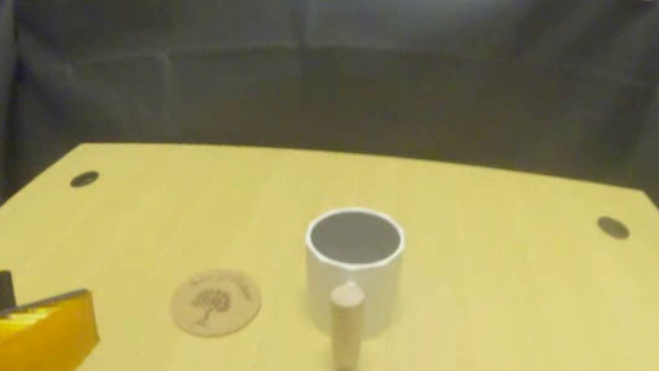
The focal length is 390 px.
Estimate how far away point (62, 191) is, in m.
0.499
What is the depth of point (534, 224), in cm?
47.9
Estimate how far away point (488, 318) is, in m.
0.351
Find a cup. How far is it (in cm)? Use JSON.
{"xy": [355, 241], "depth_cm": 34.0}
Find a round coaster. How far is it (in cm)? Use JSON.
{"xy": [214, 305], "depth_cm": 35.1}
